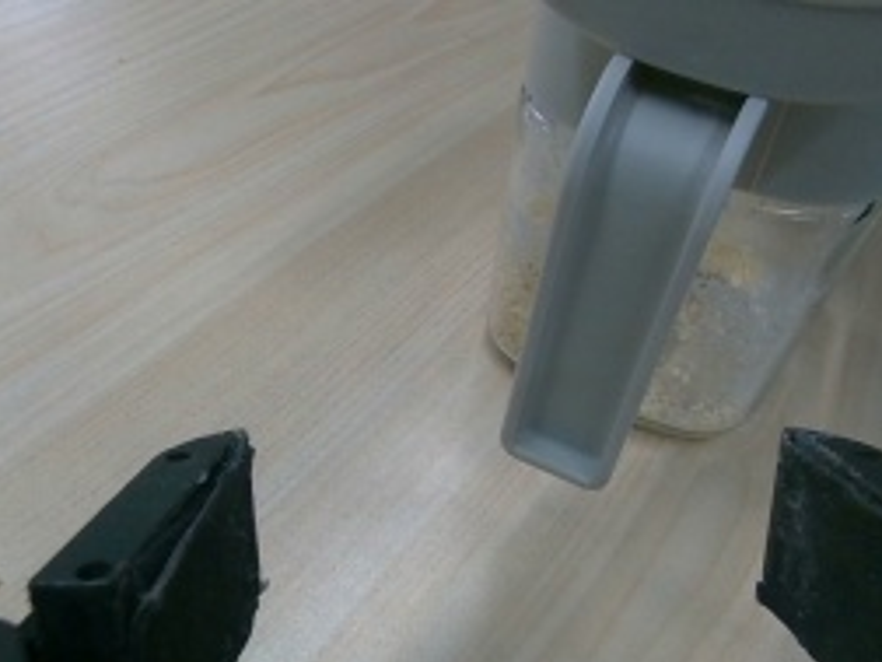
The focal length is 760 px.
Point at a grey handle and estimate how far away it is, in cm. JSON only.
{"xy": [670, 131], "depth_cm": 10.6}
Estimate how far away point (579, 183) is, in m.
0.109
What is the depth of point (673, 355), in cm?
15.9
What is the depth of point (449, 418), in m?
0.177
